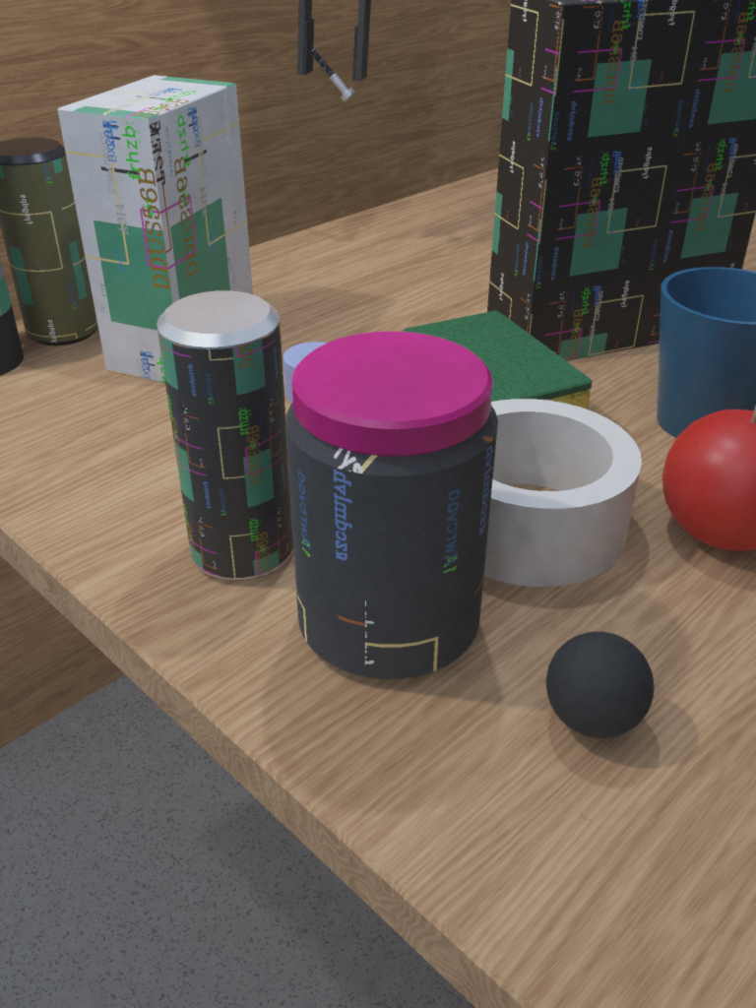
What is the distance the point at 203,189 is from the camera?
0.592m

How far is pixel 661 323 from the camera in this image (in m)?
0.552

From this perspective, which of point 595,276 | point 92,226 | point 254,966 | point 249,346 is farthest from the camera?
point 254,966

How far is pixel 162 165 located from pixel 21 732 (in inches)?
36.85

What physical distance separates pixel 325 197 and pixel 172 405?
0.899m

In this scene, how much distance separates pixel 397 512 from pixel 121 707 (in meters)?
1.051

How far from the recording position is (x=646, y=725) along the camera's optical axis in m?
0.388

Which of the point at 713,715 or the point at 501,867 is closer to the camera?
the point at 501,867

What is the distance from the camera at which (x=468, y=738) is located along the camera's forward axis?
382 millimetres

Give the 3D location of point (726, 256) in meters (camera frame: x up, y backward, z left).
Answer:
(0.176, -0.658, -0.248)

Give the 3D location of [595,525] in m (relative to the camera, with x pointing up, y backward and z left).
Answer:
(-0.010, -0.444, -0.104)

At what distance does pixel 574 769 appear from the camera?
370 millimetres

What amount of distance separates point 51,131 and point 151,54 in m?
0.139

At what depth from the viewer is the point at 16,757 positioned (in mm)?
1223

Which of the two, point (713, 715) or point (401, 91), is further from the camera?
point (401, 91)

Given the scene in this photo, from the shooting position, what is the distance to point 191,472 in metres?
0.427

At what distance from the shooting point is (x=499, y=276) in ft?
2.142
